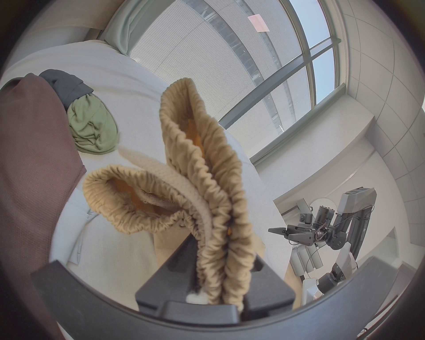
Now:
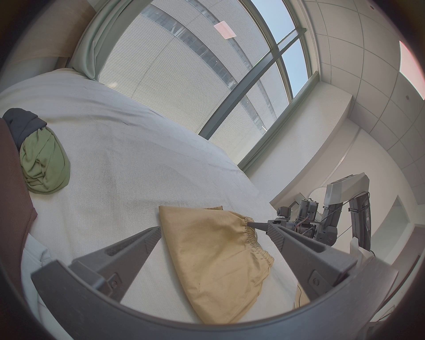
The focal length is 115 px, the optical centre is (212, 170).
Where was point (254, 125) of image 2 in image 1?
[271, 122]
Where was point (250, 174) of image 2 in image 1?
[259, 170]
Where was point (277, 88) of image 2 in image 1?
[301, 92]
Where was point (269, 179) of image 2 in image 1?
[276, 179]
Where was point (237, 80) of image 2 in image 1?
[263, 75]
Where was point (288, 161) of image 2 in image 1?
[299, 166]
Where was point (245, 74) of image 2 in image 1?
[273, 71]
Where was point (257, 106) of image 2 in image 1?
[279, 106]
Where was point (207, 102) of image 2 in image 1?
[231, 93]
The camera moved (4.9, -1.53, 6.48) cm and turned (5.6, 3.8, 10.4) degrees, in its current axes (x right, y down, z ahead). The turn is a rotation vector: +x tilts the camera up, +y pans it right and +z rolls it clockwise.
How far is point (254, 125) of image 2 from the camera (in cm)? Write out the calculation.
In image 1: (271, 122)
Lens distortion: too large to triangulate
Depth by eye ≈ 179.8 cm
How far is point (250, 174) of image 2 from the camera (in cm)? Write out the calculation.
In image 1: (259, 170)
Lens distortion: small
Corrected for the turn = (259, 170) rotated by (-5.6, -3.8, -10.4) degrees = (251, 173)
Parallax in x = 251 - 250 = 1 px, too small to triangulate
Depth by eye ≈ 206.0 cm
